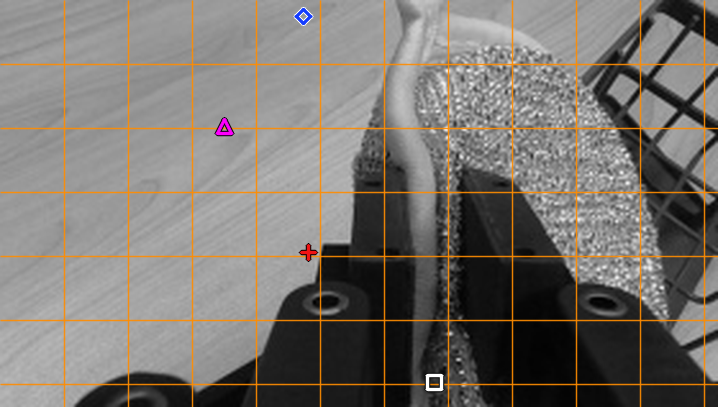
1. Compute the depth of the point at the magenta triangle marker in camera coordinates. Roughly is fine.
29 cm
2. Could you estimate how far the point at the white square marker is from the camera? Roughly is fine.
9 cm
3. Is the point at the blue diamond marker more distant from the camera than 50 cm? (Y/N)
N
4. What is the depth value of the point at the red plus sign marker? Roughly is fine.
26 cm
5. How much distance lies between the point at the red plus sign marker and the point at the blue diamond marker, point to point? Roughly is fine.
16 cm
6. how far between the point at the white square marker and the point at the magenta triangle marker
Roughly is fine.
22 cm
